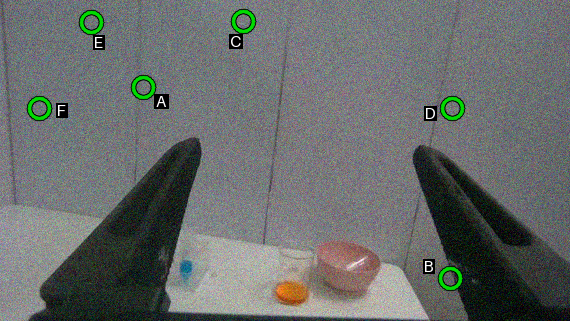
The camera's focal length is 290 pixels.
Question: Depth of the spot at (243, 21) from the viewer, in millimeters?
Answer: around 725 mm

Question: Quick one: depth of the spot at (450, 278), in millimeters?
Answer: around 788 mm

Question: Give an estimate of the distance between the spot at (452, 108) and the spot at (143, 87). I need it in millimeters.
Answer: around 804 mm

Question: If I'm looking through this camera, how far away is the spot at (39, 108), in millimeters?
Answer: around 819 mm

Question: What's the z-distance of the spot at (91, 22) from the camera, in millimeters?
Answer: around 761 mm

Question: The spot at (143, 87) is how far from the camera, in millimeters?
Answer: around 780 mm

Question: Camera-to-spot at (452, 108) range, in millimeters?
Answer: around 715 mm

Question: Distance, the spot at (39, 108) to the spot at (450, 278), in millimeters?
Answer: around 1251 mm

